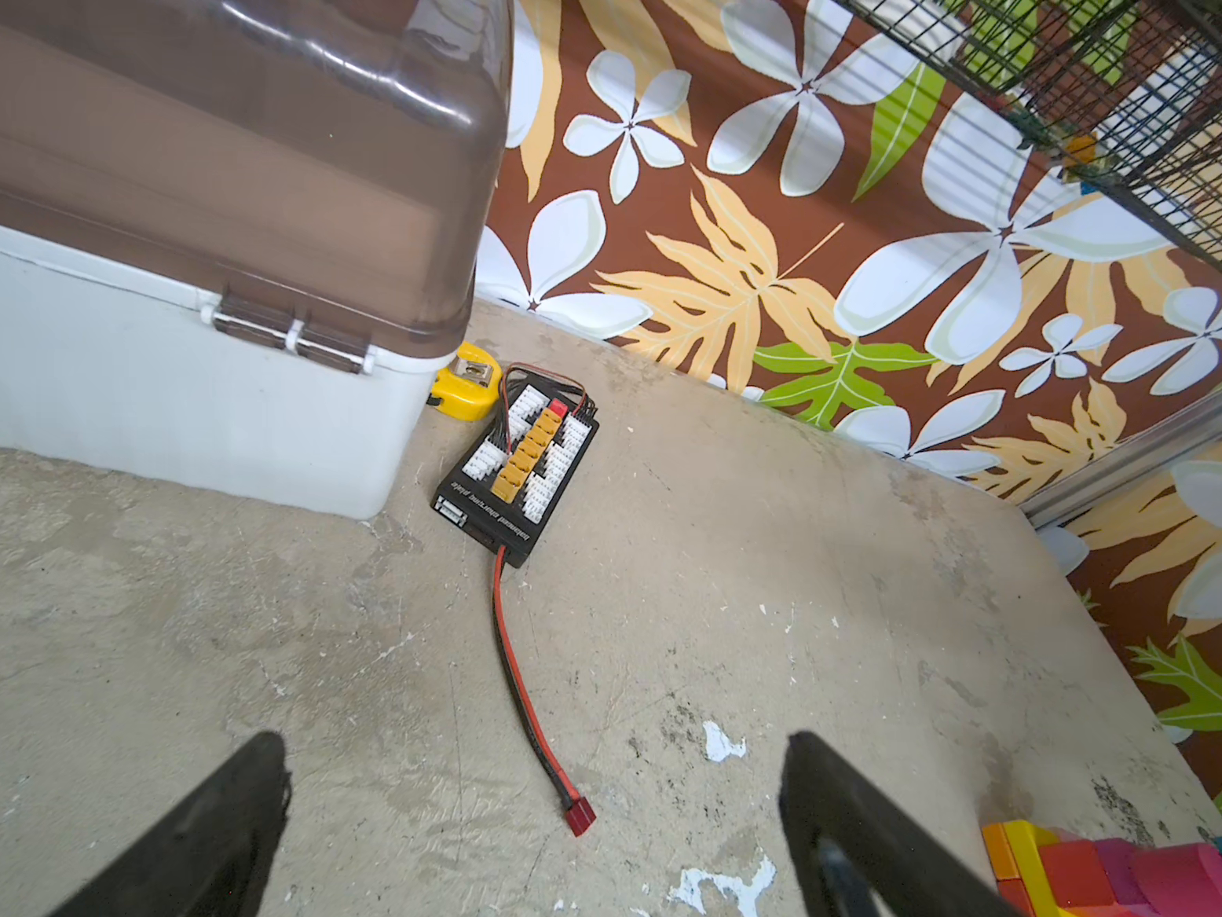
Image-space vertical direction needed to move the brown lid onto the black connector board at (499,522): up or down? down
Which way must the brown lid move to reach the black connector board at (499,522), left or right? right
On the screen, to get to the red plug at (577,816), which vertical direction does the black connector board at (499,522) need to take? down
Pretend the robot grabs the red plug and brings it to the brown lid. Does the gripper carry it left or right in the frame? left
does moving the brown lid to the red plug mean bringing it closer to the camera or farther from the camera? farther
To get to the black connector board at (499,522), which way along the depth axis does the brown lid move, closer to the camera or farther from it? farther
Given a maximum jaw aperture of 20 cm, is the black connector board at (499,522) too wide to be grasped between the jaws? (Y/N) N
